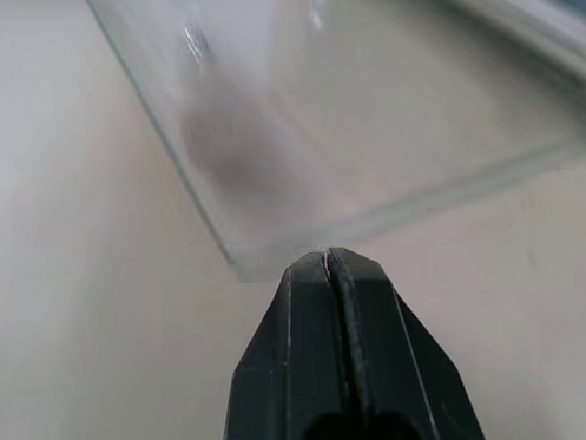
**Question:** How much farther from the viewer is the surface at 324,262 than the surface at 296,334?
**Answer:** 20 mm

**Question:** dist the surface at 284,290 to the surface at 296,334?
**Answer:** 9 mm

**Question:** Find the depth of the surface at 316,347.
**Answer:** 63 mm

